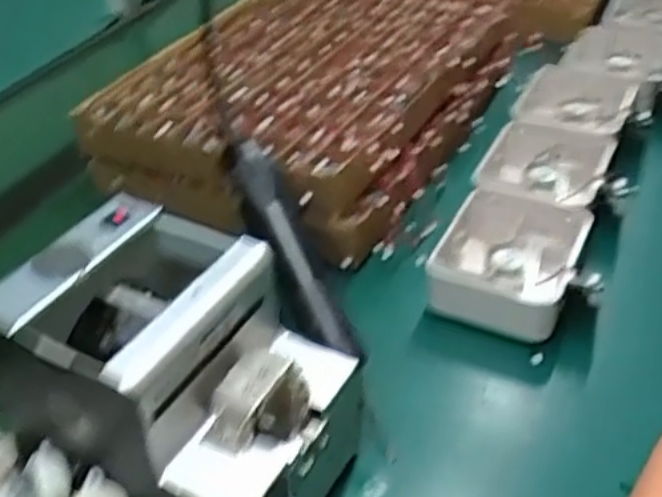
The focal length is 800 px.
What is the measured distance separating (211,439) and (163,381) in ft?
0.181

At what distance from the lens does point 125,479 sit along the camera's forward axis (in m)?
0.438

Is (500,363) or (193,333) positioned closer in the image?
(193,333)

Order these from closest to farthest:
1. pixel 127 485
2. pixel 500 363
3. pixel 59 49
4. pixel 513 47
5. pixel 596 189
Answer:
pixel 127 485
pixel 500 363
pixel 596 189
pixel 513 47
pixel 59 49

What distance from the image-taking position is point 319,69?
758 millimetres

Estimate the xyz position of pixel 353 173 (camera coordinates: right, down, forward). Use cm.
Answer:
(1.8, -5.8, 62.4)

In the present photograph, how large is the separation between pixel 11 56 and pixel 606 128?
753 mm

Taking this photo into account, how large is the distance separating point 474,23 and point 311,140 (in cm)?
28.4

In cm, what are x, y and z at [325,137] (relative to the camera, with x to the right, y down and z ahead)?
(-0.5, -9.3, 67.0)

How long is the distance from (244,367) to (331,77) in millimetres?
382

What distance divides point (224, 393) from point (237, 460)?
3.6 cm

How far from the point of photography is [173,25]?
4.022ft

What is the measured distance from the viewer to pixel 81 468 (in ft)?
1.469

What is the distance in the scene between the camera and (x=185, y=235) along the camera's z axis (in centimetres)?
48.2

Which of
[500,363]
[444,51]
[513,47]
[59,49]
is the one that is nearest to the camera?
[500,363]

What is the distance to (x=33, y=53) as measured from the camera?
42.25 inches

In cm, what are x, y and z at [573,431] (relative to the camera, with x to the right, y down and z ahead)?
(16.4, 12.4, 55.6)

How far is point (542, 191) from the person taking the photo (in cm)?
69.9

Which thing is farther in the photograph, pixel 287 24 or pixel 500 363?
pixel 287 24

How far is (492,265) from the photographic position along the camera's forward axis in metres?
0.612

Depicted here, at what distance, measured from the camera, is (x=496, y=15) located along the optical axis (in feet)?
2.789

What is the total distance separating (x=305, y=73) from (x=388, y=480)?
405 mm
